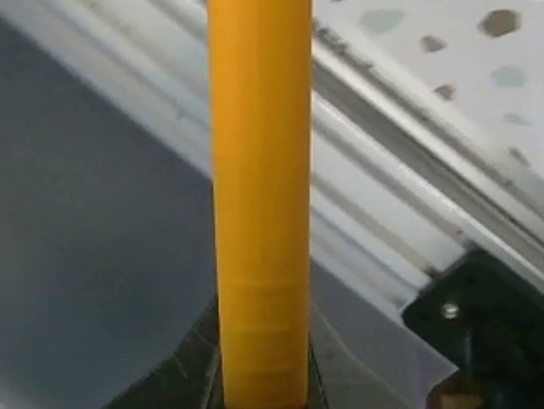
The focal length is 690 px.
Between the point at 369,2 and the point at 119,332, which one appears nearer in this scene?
the point at 369,2

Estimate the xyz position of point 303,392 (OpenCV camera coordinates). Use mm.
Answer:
(4, 24, 88)

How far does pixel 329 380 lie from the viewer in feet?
0.304

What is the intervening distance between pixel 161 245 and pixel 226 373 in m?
0.374

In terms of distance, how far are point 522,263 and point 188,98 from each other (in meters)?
0.199

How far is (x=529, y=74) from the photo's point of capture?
0.304 metres

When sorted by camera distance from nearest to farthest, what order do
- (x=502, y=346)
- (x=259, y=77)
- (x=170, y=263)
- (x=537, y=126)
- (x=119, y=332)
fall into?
(x=259, y=77) < (x=537, y=126) < (x=502, y=346) < (x=170, y=263) < (x=119, y=332)

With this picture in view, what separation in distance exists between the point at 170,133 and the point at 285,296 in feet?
1.086

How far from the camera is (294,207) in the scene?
0.077 metres

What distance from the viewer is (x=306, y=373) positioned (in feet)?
0.290

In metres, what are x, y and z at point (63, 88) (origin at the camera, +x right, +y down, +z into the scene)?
(-0.125, -0.070, 0.416)

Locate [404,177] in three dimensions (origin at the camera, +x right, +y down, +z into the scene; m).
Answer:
(0.069, -0.014, 0.357)

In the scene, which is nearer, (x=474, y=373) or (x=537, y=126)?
(x=537, y=126)

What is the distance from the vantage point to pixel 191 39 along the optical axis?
364 millimetres

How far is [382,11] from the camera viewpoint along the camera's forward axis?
317mm

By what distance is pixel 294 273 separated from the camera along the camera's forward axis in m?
0.080

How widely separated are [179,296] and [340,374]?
0.388 metres

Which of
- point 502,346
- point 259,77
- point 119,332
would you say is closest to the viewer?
point 259,77

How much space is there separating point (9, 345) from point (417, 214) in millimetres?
412

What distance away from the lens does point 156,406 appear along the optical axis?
0.084 meters

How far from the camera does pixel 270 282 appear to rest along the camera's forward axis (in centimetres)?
7.9

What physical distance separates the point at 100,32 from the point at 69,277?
20.6 cm

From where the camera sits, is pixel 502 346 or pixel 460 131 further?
pixel 502 346
